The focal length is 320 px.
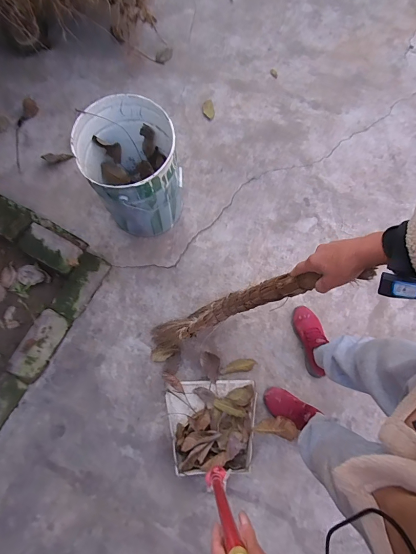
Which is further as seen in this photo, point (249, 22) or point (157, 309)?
point (249, 22)

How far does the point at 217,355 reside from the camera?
3.454 feet

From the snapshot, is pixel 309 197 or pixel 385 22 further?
pixel 385 22

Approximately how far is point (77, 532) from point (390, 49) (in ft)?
7.073

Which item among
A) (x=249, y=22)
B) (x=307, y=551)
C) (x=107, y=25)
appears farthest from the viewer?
(x=249, y=22)

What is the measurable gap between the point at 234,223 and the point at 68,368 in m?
0.746

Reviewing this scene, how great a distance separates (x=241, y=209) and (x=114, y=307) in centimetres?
57.8

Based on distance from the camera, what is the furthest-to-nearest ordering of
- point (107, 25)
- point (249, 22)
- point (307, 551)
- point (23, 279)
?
point (249, 22), point (107, 25), point (23, 279), point (307, 551)

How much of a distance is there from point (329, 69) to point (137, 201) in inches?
43.02

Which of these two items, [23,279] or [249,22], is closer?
[23,279]

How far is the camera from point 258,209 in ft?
3.887

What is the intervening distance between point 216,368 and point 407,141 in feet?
3.855

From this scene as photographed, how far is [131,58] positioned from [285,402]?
1434 mm

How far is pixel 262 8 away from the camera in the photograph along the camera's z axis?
1.403 m

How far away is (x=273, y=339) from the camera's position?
1076 mm

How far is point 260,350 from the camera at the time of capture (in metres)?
1.065

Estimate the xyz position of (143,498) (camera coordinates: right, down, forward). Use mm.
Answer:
(-192, 662, 957)

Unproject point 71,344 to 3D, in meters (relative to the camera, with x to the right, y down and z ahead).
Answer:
(-0.444, 0.219, 1.036)

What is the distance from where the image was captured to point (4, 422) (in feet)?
3.206

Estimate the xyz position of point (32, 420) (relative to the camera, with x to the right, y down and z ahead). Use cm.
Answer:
(-53.9, 44.1, 98.4)

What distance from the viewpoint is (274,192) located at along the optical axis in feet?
3.926

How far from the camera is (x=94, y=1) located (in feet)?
3.705

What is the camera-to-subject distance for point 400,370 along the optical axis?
58.8 cm
